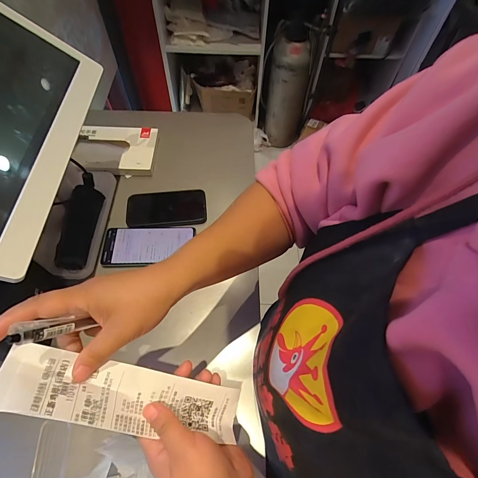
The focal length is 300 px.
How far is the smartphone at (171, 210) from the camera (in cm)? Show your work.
Edges: (126, 211), (206, 206)
Physical size parallel to the image plane ≈ 15.7 cm
Size in the image = √((206 - 126)² + (211 - 206)²) = 80 px
Distance from the camera = focal length · physical size / size in the image = 300 · 15.7 / 80 = 58.9 cm
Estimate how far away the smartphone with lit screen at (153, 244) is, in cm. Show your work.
Edges: (105, 237), (194, 236)
Physical size parallel to the image plane ≈ 16.0 cm
Size in the image = √((194 - 105)² + (237 - 236)²) = 89 px
Distance from the camera = focal length · physical size / size in the image = 300 · 16.0 / 89 = 53.9 cm
